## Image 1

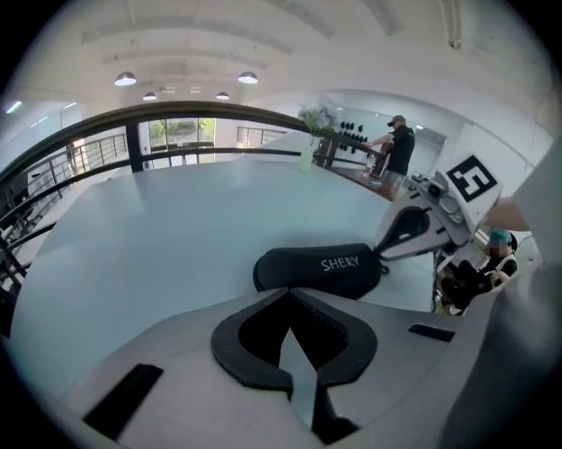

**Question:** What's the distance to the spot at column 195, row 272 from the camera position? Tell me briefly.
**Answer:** That's 6.0 inches.

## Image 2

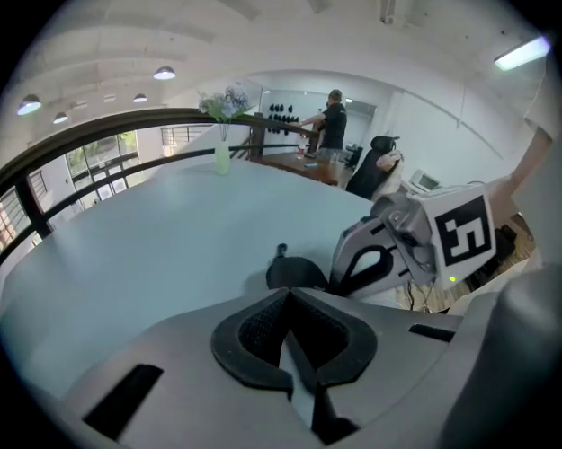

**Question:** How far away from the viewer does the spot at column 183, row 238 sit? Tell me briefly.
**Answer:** The depth is 8.7 inches.

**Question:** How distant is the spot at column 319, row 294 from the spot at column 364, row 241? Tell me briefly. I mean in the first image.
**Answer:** It's about 8.5 inches.

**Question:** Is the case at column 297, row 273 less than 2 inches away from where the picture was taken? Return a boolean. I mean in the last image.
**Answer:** False

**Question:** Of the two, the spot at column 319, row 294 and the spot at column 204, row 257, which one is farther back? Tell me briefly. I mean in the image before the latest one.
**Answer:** The more distant is the spot at column 204, row 257.

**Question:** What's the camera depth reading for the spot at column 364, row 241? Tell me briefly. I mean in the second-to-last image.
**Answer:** 10.1 inches or so.

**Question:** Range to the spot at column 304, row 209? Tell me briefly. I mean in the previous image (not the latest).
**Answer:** 12.7 inches or so.

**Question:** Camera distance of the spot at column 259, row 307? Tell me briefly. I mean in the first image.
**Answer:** It's 2.9 inches away.

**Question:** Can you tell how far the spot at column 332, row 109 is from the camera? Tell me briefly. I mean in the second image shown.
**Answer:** The depth is 51.1 inches.

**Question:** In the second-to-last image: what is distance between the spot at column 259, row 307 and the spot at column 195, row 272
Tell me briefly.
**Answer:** About 4.8 inches.

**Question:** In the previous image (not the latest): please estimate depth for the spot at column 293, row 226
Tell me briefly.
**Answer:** About 10.3 inches.

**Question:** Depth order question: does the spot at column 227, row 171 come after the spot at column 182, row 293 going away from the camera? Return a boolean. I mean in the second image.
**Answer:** True

